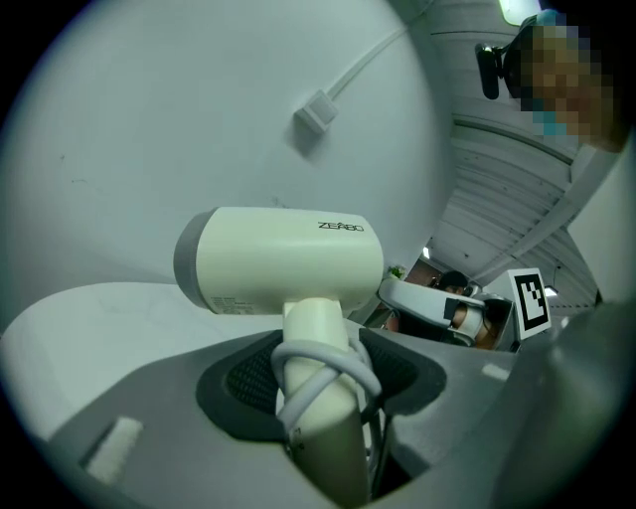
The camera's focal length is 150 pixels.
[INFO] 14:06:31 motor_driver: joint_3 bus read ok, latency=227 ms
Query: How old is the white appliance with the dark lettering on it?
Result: Can't tell from the photo.
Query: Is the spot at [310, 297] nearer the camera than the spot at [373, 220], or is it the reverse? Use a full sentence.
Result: Comparing how far the spot at [310, 297] and the spot at [373, 220] are from the camera, the nearer is the spot at [310, 297].
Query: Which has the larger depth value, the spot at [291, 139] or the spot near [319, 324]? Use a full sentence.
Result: Seen from the camera, of the spot at [291, 139] and the spot near [319, 324] the further one is the spot at [291, 139].
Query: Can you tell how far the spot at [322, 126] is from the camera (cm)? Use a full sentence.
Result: The spot at [322, 126] appears at a camera distance of 31.0 centimetres.
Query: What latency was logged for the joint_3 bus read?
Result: The logged latency was 227 ms.
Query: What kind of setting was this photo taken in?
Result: It's an indoor space with a plain pale wall and a high, ribbed ceiling with lights.
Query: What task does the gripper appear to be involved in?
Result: It seems to be picking up or putting down a hair dryer.
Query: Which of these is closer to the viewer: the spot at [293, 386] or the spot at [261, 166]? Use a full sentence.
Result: Of the spot at [293, 386] and the spot at [261, 166], the shallower in depth is the spot at [293, 386].
